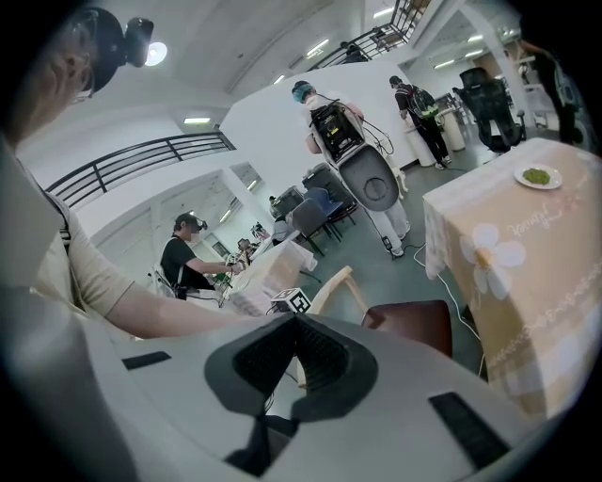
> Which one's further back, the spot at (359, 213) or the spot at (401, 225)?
spot at (359, 213)
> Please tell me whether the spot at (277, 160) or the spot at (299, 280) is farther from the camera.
spot at (277, 160)
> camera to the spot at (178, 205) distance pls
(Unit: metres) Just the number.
2.66
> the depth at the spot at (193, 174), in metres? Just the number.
2.08
